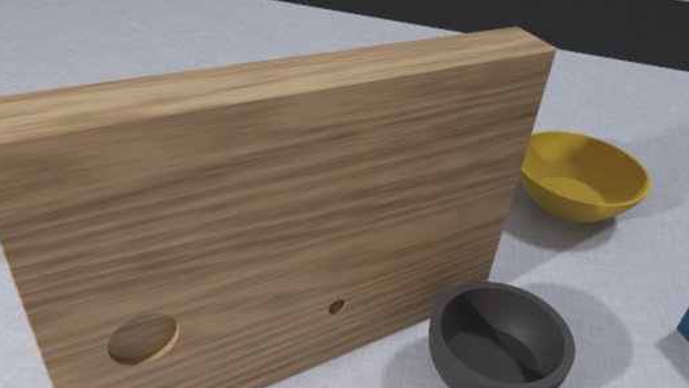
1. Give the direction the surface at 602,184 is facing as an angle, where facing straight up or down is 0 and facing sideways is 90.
44 degrees
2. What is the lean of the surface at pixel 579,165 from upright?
41 degrees
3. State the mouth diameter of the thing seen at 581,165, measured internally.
84 millimeters
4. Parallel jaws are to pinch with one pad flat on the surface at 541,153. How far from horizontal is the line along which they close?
35 degrees
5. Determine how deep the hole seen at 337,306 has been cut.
4 millimeters
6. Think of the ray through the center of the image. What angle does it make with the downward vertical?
55 degrees
